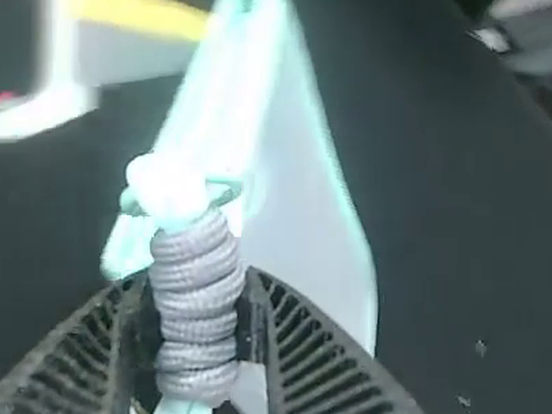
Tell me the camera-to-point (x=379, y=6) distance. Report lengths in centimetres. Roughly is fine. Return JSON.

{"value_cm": 47}

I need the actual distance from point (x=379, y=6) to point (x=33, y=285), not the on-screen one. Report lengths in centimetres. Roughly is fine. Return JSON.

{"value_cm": 32}

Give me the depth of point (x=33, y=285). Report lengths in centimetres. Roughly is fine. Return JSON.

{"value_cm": 30}

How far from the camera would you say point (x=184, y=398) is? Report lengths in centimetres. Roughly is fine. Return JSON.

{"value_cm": 13}

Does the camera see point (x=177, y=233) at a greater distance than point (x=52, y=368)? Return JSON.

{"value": true}

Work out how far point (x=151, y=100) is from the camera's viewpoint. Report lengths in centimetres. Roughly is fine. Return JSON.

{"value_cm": 36}

